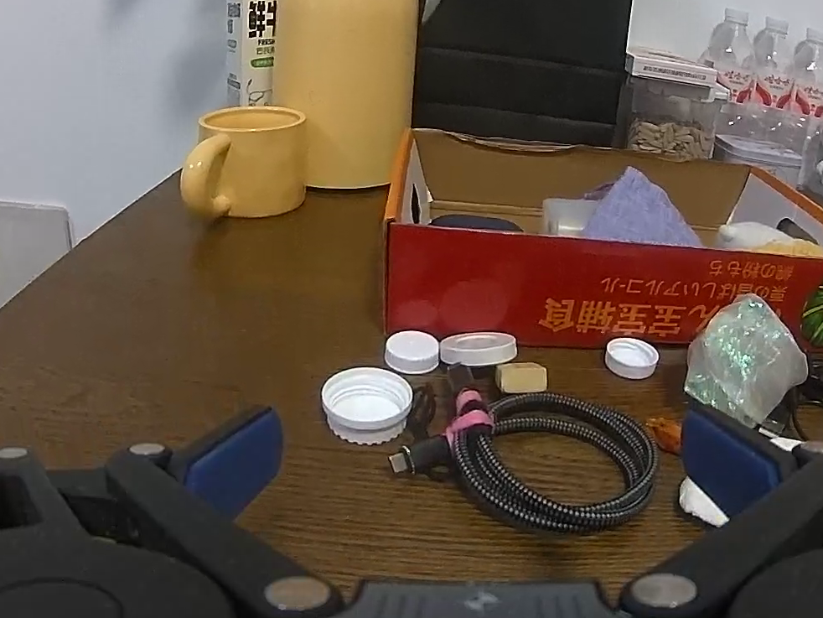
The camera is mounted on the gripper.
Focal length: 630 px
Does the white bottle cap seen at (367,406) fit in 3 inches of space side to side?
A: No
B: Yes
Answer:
B
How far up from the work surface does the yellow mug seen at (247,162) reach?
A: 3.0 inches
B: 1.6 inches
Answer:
A
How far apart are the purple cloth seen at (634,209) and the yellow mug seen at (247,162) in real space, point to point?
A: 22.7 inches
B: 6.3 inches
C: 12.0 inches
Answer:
C
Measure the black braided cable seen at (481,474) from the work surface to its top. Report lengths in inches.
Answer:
0.8 inches
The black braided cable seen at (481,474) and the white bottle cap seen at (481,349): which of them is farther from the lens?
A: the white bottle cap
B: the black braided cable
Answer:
A
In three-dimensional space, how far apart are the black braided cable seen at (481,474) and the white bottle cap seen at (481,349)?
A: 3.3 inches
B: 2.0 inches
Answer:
A
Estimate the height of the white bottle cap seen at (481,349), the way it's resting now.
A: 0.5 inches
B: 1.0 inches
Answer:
B
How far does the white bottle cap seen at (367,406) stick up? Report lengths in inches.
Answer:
0.7 inches
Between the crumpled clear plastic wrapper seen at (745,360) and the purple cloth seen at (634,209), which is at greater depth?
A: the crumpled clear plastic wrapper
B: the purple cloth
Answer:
B
